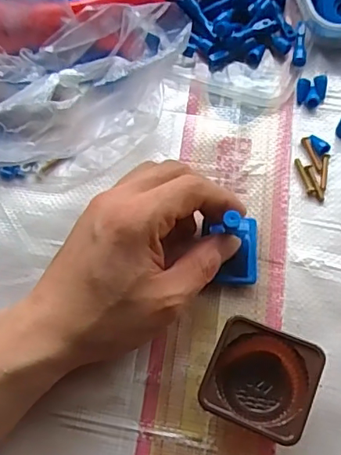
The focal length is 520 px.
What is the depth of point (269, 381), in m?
0.267
